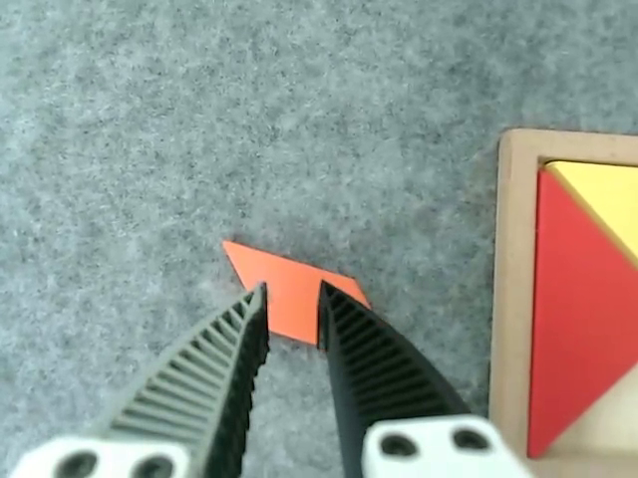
> How far away does the spot at (201, 163) sit from the point where this was shot (mm)? Return JSON.
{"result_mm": 154}
> Find the distance between the spot at (483, 170) and the camera. (in mm) Return JSON.
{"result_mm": 151}
> For this image, determine the depth of the spot at (274, 100). (in mm) Return JSON.
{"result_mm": 155}
> What's the distance to the spot at (45, 329) from the camera position (mm)? Return JSON.
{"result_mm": 152}
> Compute the depth of the spot at (52, 158) in camera coordinates. (in mm) Return JSON.
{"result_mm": 155}
> What is the depth value of the spot at (334, 229) (mm)? Return JSON.
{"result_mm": 151}
> Is the spot at (505, 374) more than 100mm from where the picture was taken? Return JSON.
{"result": true}
